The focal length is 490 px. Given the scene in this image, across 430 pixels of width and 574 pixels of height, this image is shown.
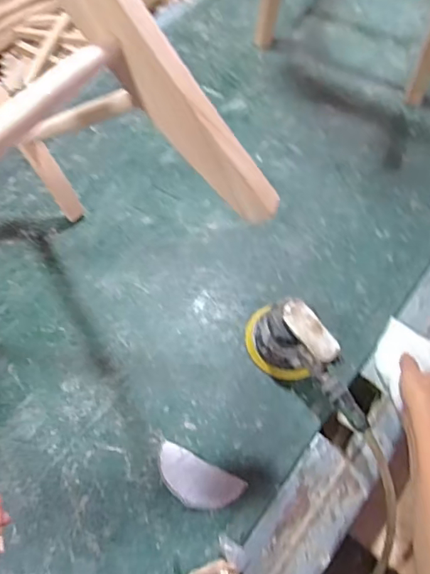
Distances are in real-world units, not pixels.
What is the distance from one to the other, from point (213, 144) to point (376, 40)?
890 mm

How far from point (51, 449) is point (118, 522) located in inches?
5.23

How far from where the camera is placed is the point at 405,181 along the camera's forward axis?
90.0cm

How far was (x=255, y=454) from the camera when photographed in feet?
2.163

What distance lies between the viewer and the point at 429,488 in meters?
0.496

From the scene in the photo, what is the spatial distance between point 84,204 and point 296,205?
1.258ft

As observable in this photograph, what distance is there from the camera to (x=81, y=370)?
72.0 cm

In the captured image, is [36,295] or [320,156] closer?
[36,295]

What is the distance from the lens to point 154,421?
0.682m

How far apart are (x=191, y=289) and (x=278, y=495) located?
322 mm

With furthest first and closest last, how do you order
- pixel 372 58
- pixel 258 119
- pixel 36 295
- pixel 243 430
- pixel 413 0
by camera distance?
pixel 413 0 → pixel 372 58 → pixel 258 119 → pixel 36 295 → pixel 243 430

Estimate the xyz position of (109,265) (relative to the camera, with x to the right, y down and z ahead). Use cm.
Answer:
(-17.8, -3.7, 81.6)

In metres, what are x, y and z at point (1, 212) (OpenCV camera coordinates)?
(-0.393, -0.137, 0.877)

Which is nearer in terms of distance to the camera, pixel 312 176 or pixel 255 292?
pixel 255 292

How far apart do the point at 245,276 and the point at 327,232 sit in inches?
6.39

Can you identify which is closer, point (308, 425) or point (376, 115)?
point (308, 425)

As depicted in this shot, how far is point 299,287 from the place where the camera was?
2.612 ft

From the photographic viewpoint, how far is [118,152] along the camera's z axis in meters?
0.943

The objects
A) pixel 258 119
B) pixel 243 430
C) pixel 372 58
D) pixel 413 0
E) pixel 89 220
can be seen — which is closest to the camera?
pixel 243 430

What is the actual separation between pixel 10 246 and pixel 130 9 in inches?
21.99

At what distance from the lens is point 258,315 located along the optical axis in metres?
0.744

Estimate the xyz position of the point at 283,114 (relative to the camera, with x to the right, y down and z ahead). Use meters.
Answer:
(0.135, -0.342, 0.980)

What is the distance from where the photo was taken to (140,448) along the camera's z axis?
2.175 feet
